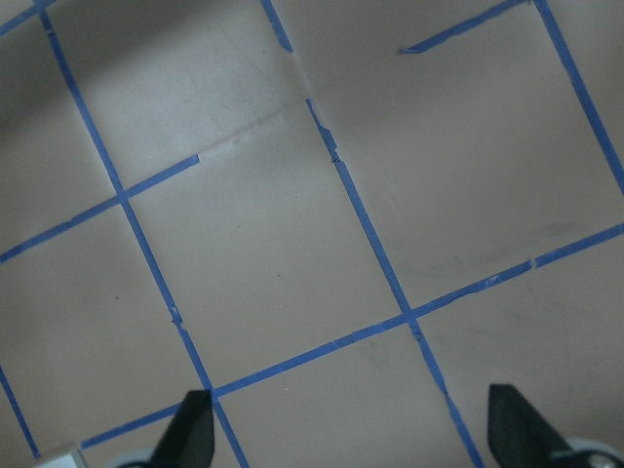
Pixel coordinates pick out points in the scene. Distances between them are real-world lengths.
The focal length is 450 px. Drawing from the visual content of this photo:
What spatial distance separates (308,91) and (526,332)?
334 mm

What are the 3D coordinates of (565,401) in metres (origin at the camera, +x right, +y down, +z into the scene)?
(0.253, 0.168, 0.455)

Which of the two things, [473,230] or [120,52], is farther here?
[120,52]

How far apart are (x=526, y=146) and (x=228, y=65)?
0.32 m

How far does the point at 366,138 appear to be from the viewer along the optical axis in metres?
0.47

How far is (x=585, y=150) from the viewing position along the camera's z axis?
43.7 cm

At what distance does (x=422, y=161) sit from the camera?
18.22 inches

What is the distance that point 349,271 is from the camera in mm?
482

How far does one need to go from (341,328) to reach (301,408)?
102 millimetres

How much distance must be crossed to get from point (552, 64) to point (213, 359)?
46.7 centimetres

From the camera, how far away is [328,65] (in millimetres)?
473

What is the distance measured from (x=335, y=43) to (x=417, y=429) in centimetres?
41.5

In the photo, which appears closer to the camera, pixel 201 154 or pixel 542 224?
pixel 542 224

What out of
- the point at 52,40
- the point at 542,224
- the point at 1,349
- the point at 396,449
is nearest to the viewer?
the point at 542,224

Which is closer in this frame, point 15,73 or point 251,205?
point 251,205

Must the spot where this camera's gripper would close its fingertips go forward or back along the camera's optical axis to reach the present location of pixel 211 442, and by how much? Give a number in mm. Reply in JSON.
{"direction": "back", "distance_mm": 18}

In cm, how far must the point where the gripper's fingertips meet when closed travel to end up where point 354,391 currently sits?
35.0

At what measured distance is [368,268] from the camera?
0.48 m

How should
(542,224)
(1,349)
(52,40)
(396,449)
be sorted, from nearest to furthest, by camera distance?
1. (542,224)
2. (396,449)
3. (52,40)
4. (1,349)

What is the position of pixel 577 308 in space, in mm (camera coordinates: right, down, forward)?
(261, 74, 447)

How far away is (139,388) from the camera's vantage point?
0.53 metres

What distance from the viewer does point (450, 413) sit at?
474mm

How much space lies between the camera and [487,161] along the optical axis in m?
0.45

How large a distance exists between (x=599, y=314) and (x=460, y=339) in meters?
0.14

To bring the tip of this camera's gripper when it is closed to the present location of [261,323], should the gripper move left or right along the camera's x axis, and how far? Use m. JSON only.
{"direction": "left", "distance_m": 0.070}

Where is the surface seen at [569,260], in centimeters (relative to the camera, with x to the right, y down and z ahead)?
(25.2, 2.6, 44.6)

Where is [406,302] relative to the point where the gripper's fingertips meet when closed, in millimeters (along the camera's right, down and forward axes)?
(85, 14, 315)
